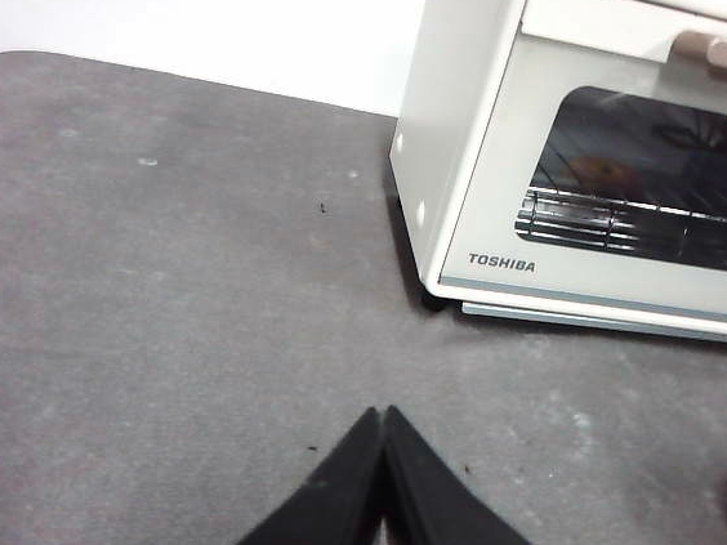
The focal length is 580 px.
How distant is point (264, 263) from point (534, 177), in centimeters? About 18.0 cm.
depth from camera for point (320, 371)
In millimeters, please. It's about 310 mm away.
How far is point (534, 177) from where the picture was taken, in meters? Roughly 0.310 m.
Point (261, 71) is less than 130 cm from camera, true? Yep.
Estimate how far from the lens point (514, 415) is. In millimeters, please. 311 mm.
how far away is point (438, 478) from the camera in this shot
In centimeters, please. Close to 8.7 cm.
